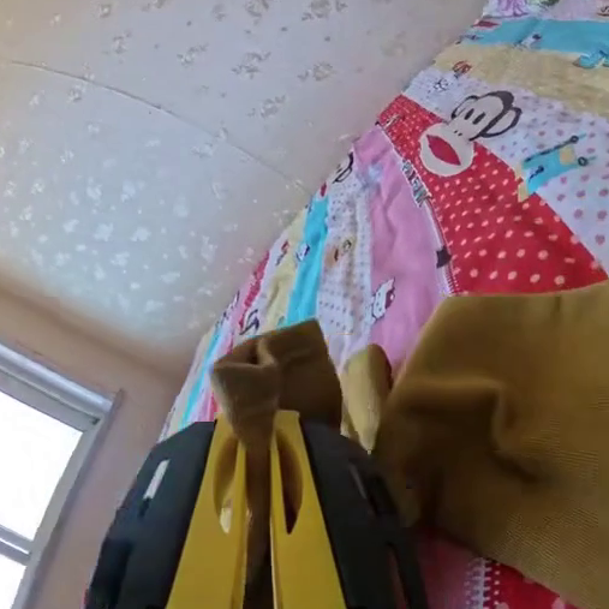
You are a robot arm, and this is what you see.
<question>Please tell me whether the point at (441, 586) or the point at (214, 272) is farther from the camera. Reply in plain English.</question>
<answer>The point at (214, 272) is more distant.</answer>
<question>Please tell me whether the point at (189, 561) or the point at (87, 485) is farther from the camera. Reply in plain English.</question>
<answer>The point at (87, 485) is more distant.</answer>
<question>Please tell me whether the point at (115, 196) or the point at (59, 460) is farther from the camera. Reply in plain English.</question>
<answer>The point at (59, 460) is more distant.</answer>
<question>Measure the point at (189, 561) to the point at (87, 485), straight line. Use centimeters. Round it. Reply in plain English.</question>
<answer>Just about 180 centimeters.</answer>
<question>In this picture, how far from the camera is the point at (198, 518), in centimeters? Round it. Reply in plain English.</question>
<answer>It's roughly 6 centimeters from the lens.</answer>
